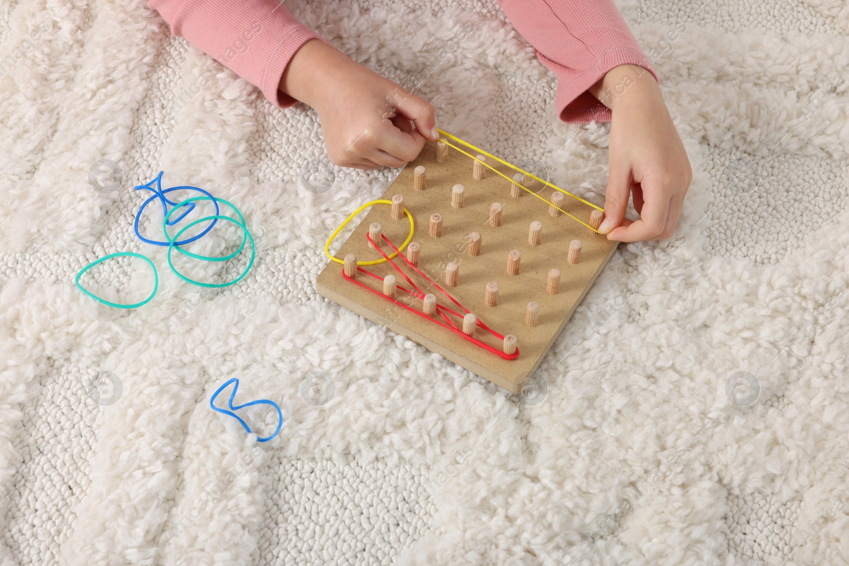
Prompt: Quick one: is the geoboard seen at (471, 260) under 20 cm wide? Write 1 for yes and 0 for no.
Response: 1

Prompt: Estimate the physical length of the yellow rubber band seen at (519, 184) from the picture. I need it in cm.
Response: About 12.6 cm.

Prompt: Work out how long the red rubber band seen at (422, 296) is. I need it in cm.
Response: About 11.8 cm.

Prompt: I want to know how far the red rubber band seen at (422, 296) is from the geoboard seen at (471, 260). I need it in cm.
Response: About 4.2 cm.

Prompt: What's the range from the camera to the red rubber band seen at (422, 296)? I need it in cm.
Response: About 60.2 cm.

